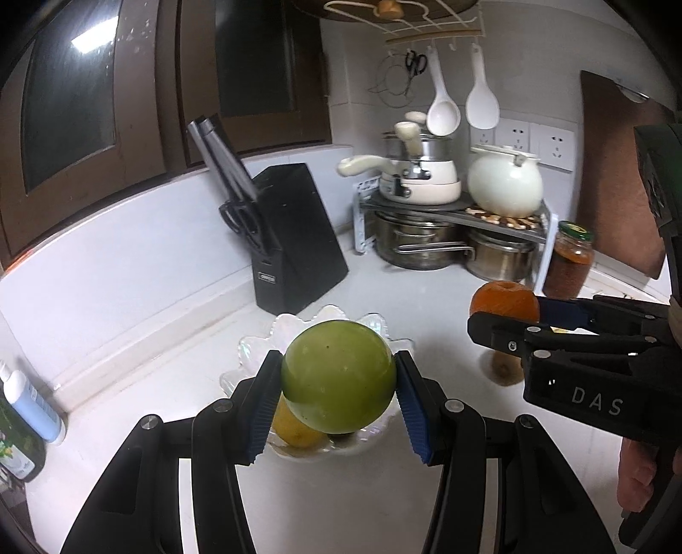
What's the distance from my viewpoint to the spot at x=209, y=254 (cm)?

approx. 39.3 centimetres

I'd like to know the distance between the spot at x=146, y=452 and the spot at x=482, y=263. Report lengths in cm.

approx. 53.5 centimetres

i need the depth for the spot at x=482, y=263
Report lengths in cm.

approx. 45.4 centimetres

Guess how far the spot at x=424, y=405 is from the lens. Report lengths in cm.

approx. 7.3 centimetres

Is the spot at x=146, y=452 in front of the spot at x=230, y=390, as seen from the camera? Yes or no?

yes

